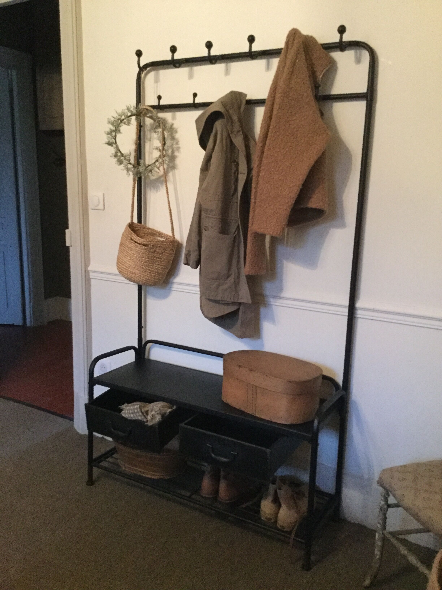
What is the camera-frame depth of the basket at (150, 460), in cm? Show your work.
Edges: (117, 457), (185, 466)
Physical span across the line of sight ≈ 29.4 cm
Span in the image = sqrt((185 - 117)^2 + (466 - 457)^2) = 69 px
Focal length ≈ 530 px
Depth = focal length * physical span / span in the image = 530 * 29.4 / 69 = 225.8 cm
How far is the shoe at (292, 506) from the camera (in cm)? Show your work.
Edges: (290, 475), (290, 530)
Physical span across the line of sight ≈ 20.6 cm
Span in the image = 530 - 475 = 55 px
Depth = focal length * physical span / span in the image = 530 * 20.6 / 55 = 198.5 cm
